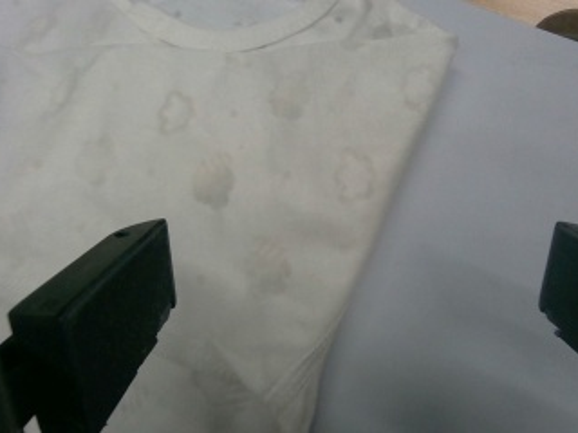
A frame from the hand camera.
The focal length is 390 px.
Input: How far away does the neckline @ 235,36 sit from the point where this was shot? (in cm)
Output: Roughly 15.3 cm.
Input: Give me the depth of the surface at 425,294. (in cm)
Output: Roughly 12.0 cm.
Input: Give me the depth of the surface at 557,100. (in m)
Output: Roughly 0.132 m.
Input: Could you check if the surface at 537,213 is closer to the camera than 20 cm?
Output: Yes.
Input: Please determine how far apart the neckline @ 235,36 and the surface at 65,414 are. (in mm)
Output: Roughly 135 mm.
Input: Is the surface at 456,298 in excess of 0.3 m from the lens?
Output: No.
